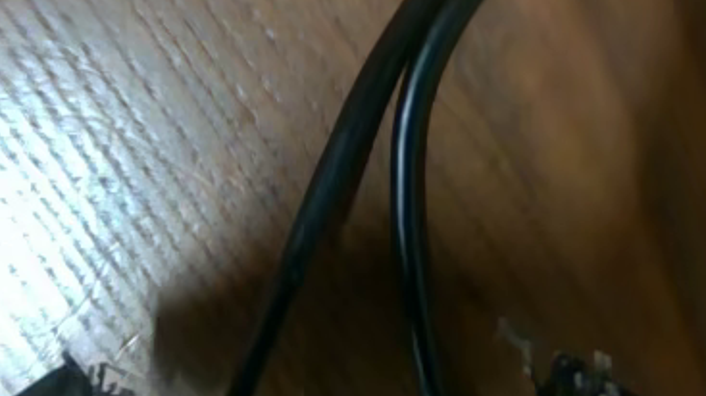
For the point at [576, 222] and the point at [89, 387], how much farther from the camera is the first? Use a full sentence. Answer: Taking the point at [89, 387] as the reference, the point at [576, 222] is farther away by 2 centimeters.
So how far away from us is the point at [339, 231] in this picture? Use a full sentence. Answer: The camera sees the point at [339, 231] at a depth of 11 centimeters.
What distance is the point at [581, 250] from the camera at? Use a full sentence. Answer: The depth of the point at [581, 250] is 11 centimeters.
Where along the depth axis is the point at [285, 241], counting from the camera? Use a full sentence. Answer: In camera coordinates, the point at [285, 241] has a depth of 11 centimeters.
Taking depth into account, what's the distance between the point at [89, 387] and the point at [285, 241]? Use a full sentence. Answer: Going straight from the point at [89, 387] to the point at [285, 241] covers 4 centimeters.
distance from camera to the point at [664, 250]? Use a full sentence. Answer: The distance between the camera and the point at [664, 250] comes out to 11 centimeters.
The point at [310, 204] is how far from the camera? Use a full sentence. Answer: From the lens, the point at [310, 204] is about 11 centimeters away.
